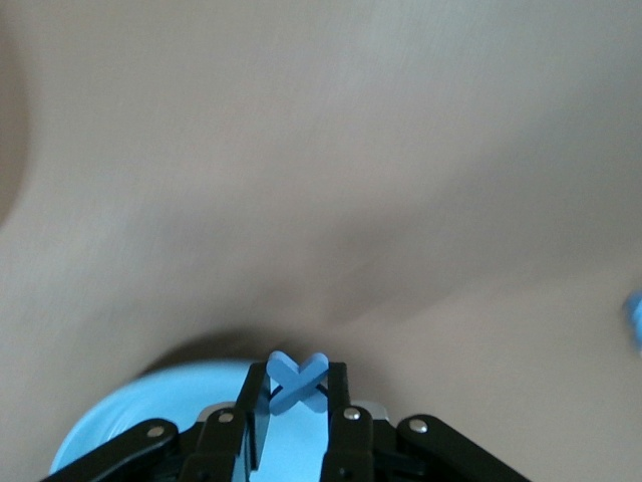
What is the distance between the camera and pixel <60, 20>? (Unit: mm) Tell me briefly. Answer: Approximately 173 mm.
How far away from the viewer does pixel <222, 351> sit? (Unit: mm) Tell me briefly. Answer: Roughly 212 mm from the viewpoint.
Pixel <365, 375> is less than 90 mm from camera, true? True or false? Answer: False.
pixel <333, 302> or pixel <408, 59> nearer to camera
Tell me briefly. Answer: Pixel <408, 59>, by the look of it.
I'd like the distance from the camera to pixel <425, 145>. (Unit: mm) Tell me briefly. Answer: 185 mm or so.
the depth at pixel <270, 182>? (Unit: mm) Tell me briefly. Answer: Roughly 190 mm.
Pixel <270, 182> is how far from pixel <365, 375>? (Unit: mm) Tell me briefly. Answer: Straight line: 117 mm.
